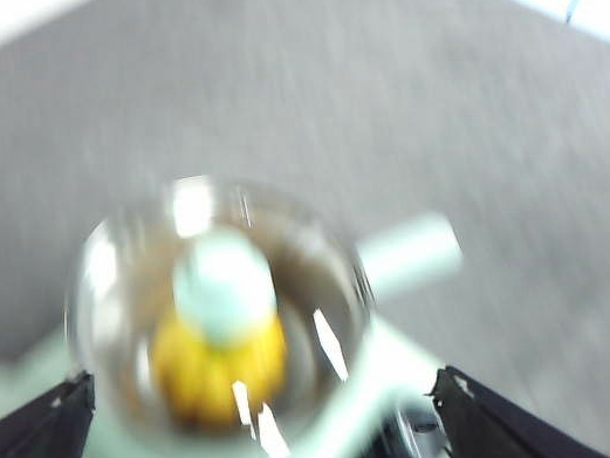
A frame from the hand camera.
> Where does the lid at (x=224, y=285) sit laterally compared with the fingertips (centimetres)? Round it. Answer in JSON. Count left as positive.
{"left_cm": 2}
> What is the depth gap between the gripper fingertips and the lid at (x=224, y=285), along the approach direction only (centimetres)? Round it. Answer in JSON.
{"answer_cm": 11}
